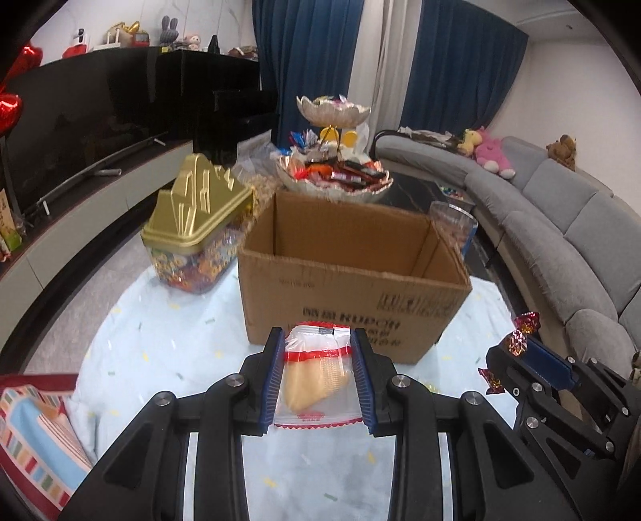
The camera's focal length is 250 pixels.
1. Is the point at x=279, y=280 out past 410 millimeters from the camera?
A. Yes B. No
B
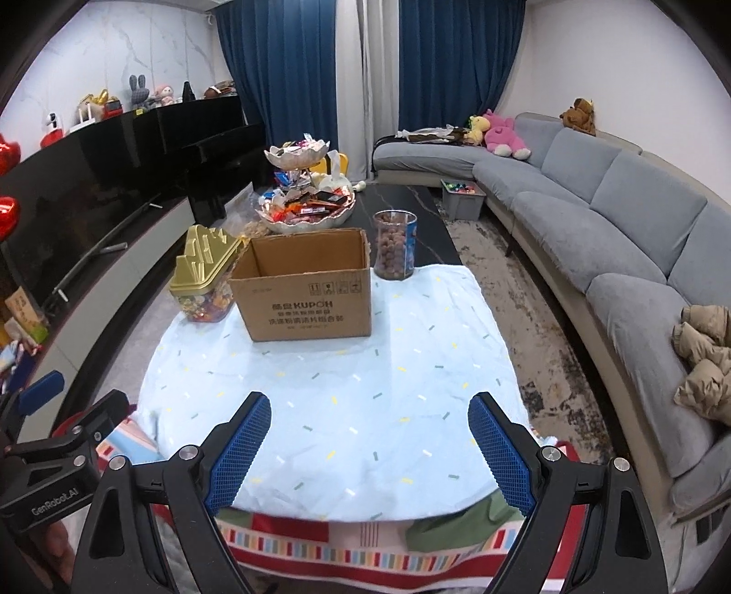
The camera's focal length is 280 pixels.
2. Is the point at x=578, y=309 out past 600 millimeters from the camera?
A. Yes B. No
A
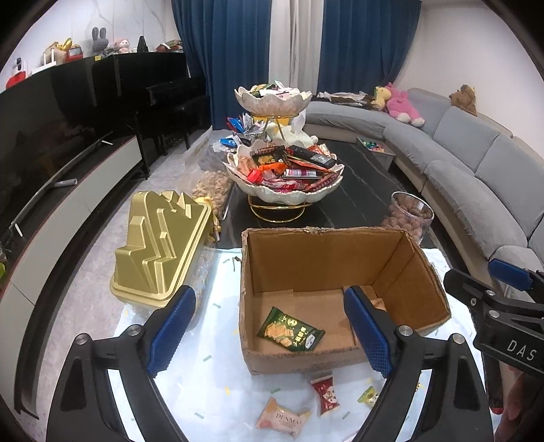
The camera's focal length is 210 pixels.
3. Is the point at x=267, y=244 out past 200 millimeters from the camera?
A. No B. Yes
B
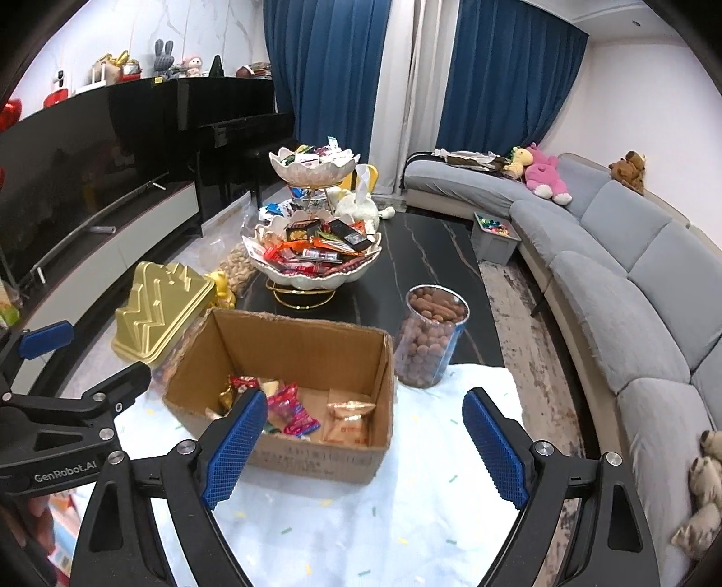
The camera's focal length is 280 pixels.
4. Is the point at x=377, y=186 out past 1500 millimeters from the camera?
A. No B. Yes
B
